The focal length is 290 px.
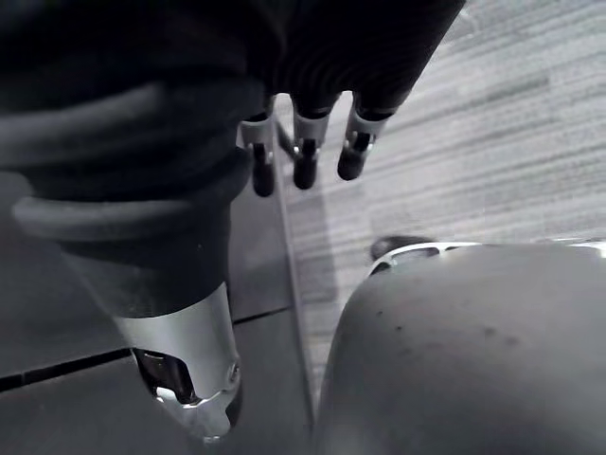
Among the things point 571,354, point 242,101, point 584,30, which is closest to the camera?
point 242,101

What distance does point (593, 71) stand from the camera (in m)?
0.442

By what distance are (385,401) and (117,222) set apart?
0.271 feet

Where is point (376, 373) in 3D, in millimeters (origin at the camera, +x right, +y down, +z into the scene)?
(20, 32, 69)

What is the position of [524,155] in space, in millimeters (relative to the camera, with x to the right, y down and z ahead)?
(388, -140, 480)

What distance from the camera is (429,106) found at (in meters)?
0.539

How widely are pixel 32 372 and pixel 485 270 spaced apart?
0.595ft

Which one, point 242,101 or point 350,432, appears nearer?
point 242,101

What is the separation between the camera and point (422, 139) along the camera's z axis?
0.541 meters

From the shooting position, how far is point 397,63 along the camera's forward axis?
76mm

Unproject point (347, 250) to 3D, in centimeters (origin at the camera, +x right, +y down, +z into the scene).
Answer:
(11.2, 2.4, 59.1)

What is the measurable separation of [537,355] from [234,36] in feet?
0.359

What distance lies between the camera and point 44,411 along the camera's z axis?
11.9cm

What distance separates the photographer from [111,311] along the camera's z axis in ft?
0.206

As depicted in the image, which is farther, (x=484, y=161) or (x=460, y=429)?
(x=484, y=161)

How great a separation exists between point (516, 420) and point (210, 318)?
7.8 cm

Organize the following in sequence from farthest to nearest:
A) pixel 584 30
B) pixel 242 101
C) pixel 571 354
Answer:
1. pixel 584 30
2. pixel 571 354
3. pixel 242 101

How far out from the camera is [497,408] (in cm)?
7.1

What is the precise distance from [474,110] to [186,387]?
619 mm

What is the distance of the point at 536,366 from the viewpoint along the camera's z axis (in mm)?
79

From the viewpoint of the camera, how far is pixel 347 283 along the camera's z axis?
1.929 feet

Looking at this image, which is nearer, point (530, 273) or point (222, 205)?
point (222, 205)

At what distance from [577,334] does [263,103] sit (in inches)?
4.49
